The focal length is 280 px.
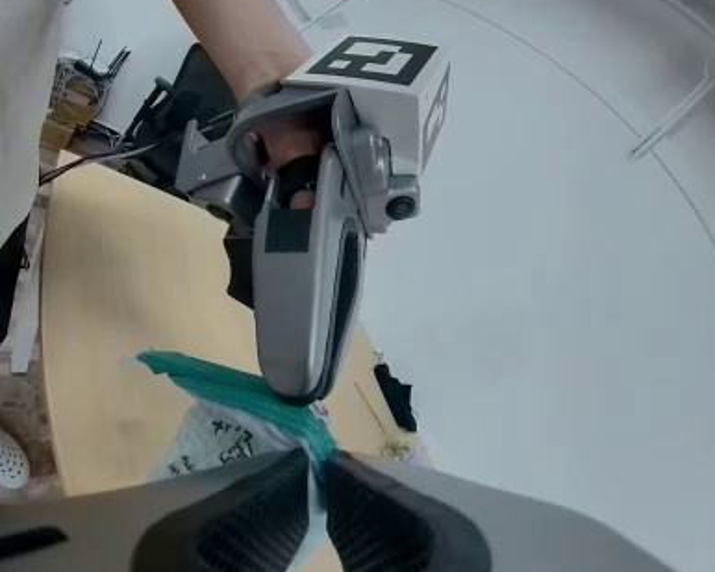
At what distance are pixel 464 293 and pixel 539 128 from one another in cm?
74.9

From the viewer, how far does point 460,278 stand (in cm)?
100.2

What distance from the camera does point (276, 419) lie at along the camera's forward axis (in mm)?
99

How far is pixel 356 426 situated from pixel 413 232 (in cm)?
75.7

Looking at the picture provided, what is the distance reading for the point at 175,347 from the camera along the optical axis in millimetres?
328

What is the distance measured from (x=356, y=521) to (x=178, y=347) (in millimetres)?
358

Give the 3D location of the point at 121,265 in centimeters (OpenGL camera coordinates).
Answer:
(-32.8, 3.7, -31.4)

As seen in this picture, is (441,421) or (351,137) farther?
(441,421)

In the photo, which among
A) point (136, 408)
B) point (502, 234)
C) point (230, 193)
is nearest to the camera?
point (230, 193)

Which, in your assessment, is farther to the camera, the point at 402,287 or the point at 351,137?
the point at 402,287

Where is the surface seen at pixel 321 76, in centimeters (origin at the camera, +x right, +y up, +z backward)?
(-1.4, 9.8, -11.6)

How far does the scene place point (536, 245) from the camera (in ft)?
3.03

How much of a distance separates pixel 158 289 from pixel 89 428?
0.23 metres

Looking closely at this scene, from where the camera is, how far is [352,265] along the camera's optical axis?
164 millimetres

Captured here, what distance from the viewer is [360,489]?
7.6cm

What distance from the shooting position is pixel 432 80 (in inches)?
4.61

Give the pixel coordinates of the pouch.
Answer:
[202, 421]

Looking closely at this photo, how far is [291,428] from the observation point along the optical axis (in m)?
0.11
